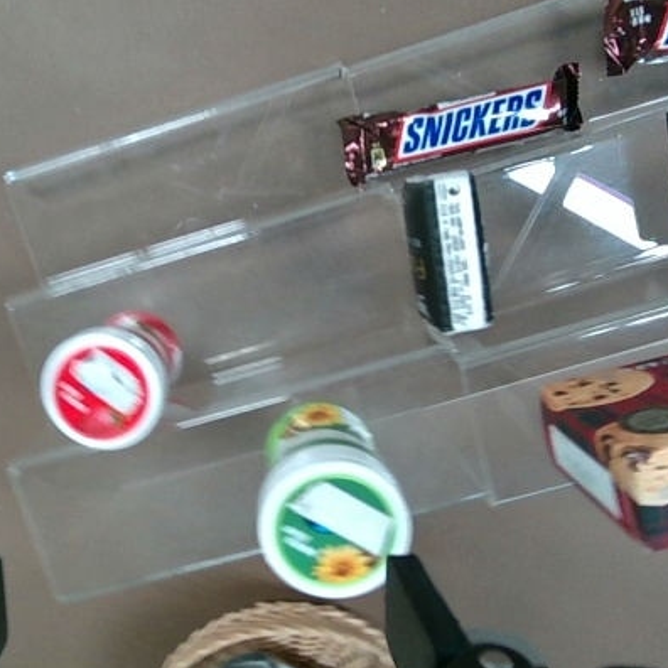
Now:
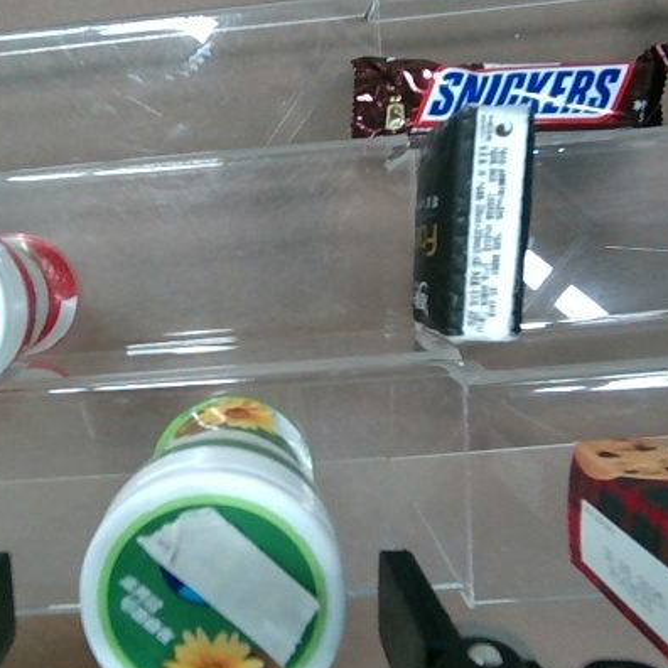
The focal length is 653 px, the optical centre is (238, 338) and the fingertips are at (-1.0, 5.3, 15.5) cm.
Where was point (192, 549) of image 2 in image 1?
[318, 505]
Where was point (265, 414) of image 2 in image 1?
[334, 411]
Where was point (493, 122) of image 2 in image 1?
[446, 187]
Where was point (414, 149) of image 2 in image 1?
[396, 194]
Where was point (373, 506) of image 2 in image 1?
[416, 454]
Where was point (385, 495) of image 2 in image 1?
[422, 445]
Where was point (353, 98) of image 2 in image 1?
[343, 147]
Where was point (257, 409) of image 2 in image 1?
[328, 409]
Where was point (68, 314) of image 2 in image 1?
[179, 362]
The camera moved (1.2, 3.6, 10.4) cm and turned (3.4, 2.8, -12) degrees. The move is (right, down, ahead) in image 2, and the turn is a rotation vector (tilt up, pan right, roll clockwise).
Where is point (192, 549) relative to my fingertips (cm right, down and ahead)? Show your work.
In image 1: (318, 505)
Lens distortion: small
Without the rotation = (318, 505) rotated by (-3.4, -2.8, 12) degrees = (246, 556)
Shift in x = 246 - 192 = 54 px
Pixels from centre = 246 - 238 = 8 px
Depth = (focal length * move right - pixels from centre * move ahead) / shift = (653 * 1.2 - 8 * 10.4) / 54 = (783.6 - 83.2) / 54 = 700.4 / 54 = 13.0 cm
Right of the camera = (x - centre x) * depth / focal length = (192 - 238) * 13.0 / 653 = -0.9 cm
Down from the camera = (y - centre y) * depth / focal length = (549 - 338) * 13.0 / 653 = 4.2 cm
From the fingertips = (right, down, depth) - fingertips = (-0.9, 4.2, 13.0) - (-1.0, 5.3, 15.5) = (0.1, -1.1, -2.5) cm
Would closing now pinch that exact spot? maybe
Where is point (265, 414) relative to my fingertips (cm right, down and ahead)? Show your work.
In image 1: (334, 411)
Lens distortion: small
Without the rotation = (334, 411) rotated by (-3.4, -2.8, 12) degrees = (281, 465)
Shift in y = 465 - 414 = 51 px
Pixels from centre = 465 - 338 = 127 px
Depth = (focal length * move down - pixels from centre * move ahead) / shift = (653 * 3.6 - 127 * 10.4) / 51 = (2350.8 - 1320.8) / 51 = 1030 / 51 = 20.2 cm
Right of the camera = (x - centre x) * depth / focal length = (265 - 238) * 20.2 / 653 = 0.8 cm
Down from the camera = (y - centre y) * depth / focal length = (414 - 338) * 20.2 / 653 = 2.4 cm
From the fingertips = (right, down, depth) - fingertips = (0.8, 2.4, 20.2) - (-1.0, 5.3, 15.5) = (1.8, -2.9, 4.7) cm
Would closing now pinch that exact spot? no
